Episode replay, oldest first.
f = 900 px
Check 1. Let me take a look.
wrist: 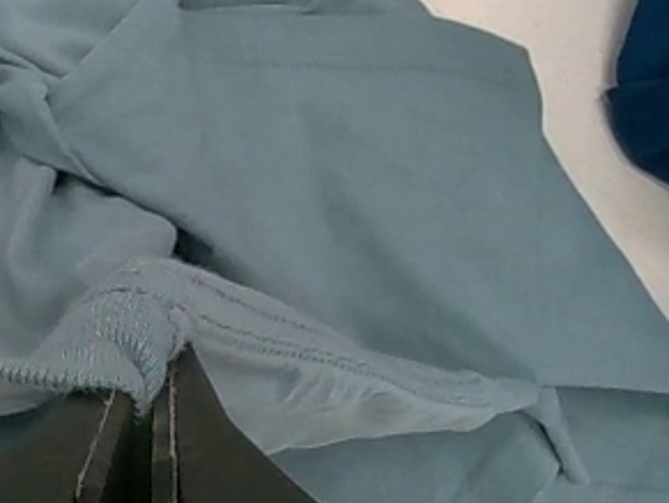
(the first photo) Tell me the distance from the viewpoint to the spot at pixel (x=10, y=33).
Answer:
285 mm
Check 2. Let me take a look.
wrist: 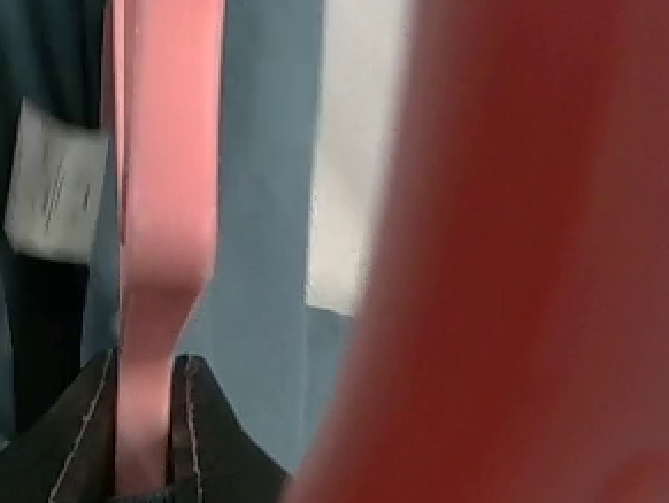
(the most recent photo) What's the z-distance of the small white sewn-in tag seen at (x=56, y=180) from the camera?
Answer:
157 mm
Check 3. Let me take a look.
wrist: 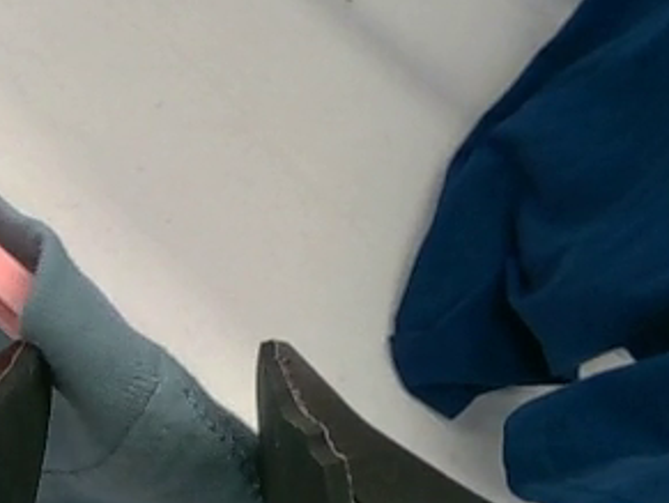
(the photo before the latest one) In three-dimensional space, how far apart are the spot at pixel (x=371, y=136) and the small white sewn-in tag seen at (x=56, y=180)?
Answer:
293 mm
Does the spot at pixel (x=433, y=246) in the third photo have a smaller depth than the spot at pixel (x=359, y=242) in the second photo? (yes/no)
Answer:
no
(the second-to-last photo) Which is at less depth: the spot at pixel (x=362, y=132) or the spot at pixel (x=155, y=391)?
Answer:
the spot at pixel (x=155, y=391)
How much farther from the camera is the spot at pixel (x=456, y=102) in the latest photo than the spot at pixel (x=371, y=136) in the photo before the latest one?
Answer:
226 mm
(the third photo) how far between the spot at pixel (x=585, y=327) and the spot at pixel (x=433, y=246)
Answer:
137 mm
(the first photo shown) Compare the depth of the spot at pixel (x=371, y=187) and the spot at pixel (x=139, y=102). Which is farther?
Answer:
the spot at pixel (x=371, y=187)
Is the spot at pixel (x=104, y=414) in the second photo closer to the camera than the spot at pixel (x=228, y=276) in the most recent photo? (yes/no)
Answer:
yes
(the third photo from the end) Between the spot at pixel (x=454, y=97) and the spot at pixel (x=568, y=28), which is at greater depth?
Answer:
the spot at pixel (x=568, y=28)
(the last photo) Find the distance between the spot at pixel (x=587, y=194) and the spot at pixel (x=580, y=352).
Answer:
94 mm
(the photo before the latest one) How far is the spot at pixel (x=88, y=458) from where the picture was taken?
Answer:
99 mm
